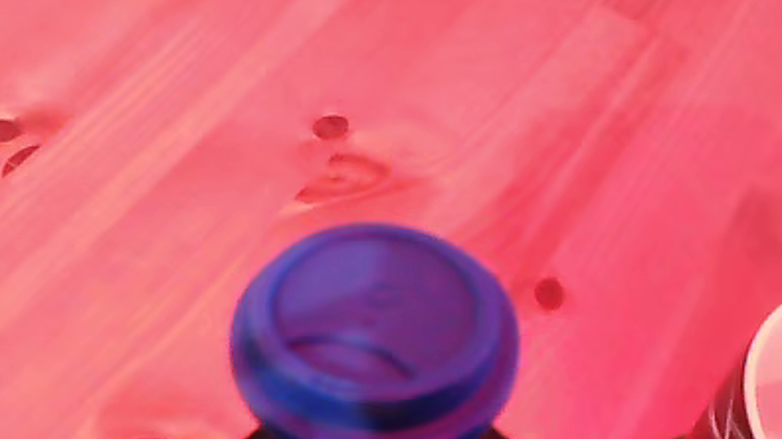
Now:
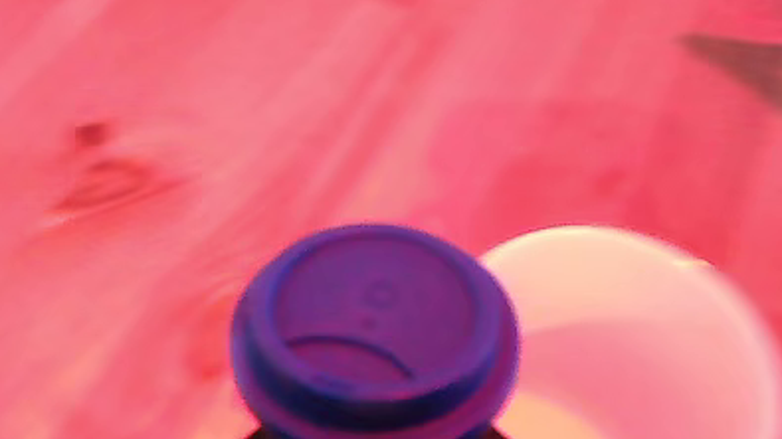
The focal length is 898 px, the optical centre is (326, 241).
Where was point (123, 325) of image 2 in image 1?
hidden
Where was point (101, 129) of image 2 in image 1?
[343, 122]
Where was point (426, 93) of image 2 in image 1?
[663, 113]
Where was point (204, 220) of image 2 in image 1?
[442, 222]
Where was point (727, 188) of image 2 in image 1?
out of view
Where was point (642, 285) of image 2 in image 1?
out of view
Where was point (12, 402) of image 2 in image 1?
hidden
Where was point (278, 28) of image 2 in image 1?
[512, 34]
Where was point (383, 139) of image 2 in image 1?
[619, 156]
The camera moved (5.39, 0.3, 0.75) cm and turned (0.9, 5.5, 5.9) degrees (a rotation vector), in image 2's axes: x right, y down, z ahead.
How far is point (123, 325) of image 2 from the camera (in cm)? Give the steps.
Match in image 1: hidden, so can't triangulate
Depth by eye ≈ 29.9 cm
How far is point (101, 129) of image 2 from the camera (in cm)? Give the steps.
Match in image 1: (343, 122)
Lens distortion: small
Without the rotation = (343, 122) rotated by (-0.9, -5.5, -5.9) degrees = (245, 139)
Parallax in x = 245 − 101 = 144 px
Pixels from centre = 245 − 326 = -81 px
Depth = (focal length × move right − pixels from centre × move ahead) / parallax = (898 × 5.39 − (-81) × 0.75) / 144 = (4840.22 − (-60.75)) / 144 = 4900.97 / 144 = 34.0 cm
